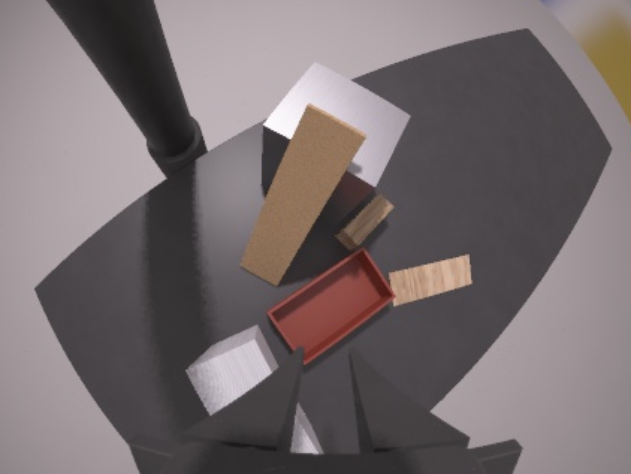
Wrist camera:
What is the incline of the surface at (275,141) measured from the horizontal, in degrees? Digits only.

89

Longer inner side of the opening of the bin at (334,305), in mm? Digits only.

149

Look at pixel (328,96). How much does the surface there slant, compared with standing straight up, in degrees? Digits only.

90

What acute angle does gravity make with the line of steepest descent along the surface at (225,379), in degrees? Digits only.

90

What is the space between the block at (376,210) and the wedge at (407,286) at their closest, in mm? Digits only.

66

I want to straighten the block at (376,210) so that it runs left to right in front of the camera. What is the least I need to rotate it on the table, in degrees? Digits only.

46

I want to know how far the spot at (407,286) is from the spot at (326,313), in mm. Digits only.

133

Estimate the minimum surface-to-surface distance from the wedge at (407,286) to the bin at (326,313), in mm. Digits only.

11

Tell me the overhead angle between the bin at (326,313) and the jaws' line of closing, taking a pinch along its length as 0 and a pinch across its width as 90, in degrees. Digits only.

36

